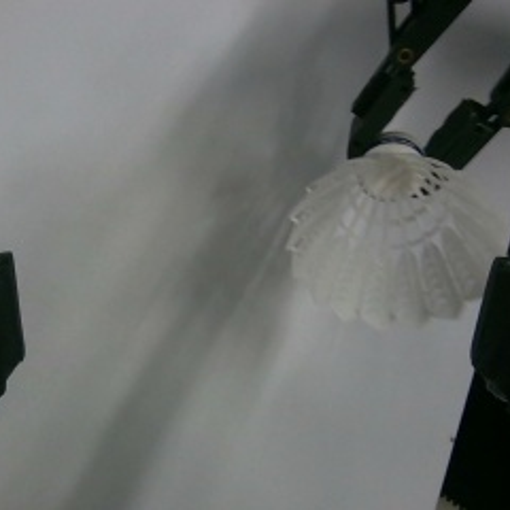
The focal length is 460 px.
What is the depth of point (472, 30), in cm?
31.9
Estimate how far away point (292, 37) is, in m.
0.289
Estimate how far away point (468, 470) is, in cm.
24.1
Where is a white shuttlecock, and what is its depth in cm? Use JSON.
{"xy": [396, 247], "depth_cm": 16.7}
